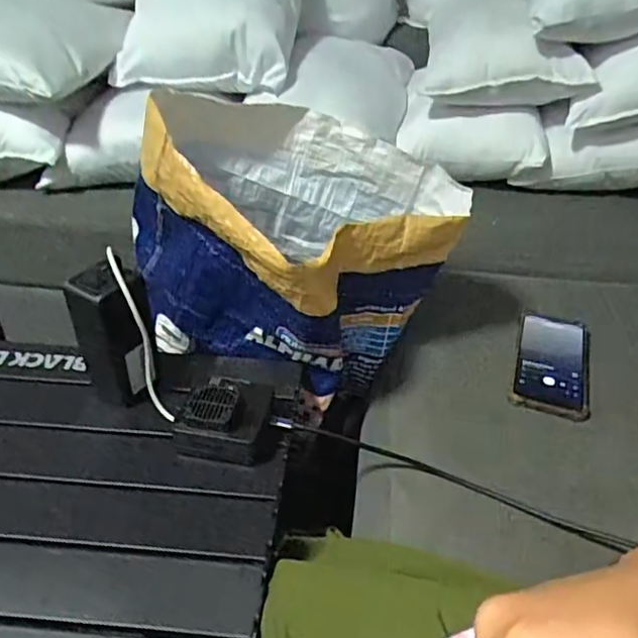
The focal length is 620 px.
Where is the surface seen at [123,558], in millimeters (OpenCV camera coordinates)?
(-148, 182, 470)

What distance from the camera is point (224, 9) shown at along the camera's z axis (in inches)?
39.79

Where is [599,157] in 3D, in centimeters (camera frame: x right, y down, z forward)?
(46.9, -26.9, 103.3)

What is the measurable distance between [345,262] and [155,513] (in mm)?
289

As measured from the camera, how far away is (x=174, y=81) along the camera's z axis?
3.489 ft

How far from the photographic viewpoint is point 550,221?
1.111 meters

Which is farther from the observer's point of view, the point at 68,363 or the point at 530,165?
the point at 530,165

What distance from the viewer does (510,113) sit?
41.00 inches

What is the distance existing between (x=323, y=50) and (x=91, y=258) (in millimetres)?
557

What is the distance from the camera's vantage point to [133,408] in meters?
0.593

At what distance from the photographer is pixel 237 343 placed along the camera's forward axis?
25.92 inches

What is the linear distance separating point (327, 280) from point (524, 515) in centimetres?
27.6

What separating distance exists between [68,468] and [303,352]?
24.2cm

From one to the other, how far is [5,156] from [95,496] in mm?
703

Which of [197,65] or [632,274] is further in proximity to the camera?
[197,65]

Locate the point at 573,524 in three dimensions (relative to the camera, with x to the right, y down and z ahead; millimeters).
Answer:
(222, 179, 540)

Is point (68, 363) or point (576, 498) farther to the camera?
point (68, 363)

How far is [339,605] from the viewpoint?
0.457m

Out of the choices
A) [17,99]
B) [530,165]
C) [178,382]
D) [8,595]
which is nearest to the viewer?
[8,595]

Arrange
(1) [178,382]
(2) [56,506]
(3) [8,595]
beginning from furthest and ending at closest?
(1) [178,382], (2) [56,506], (3) [8,595]

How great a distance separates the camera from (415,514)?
0.589 m

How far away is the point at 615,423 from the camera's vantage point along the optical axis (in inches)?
26.36

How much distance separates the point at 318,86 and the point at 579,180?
49.6 centimetres
